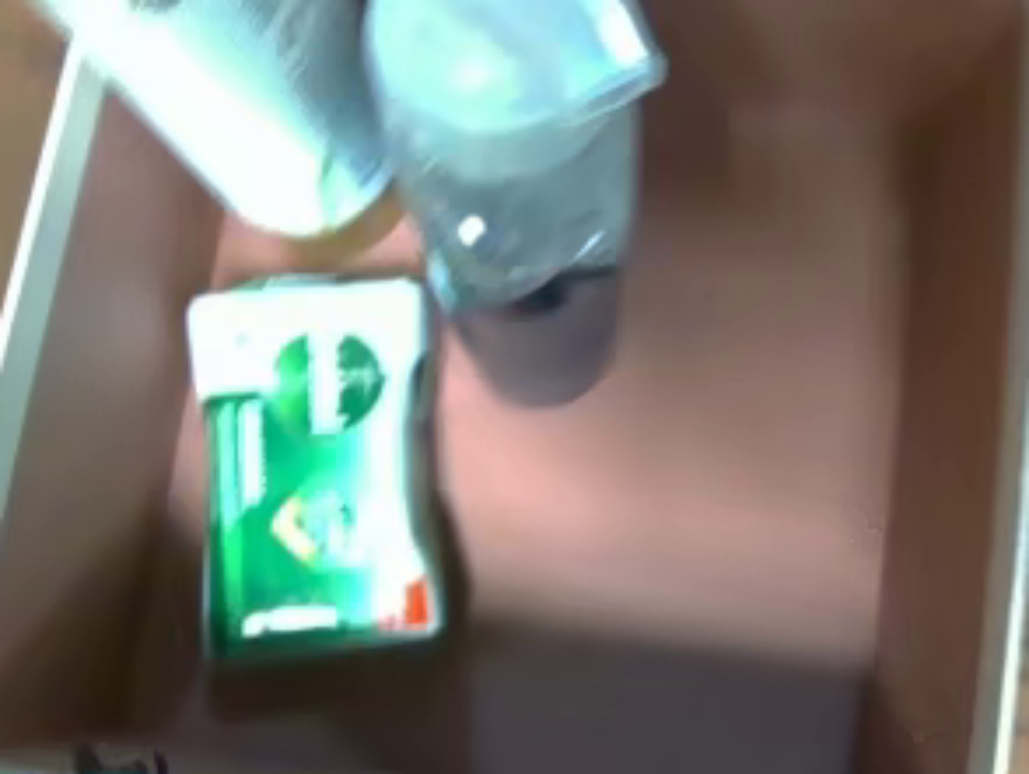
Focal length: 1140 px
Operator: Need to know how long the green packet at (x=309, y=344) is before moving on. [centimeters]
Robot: About 8.9 cm
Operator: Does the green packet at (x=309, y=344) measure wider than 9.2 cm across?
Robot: No
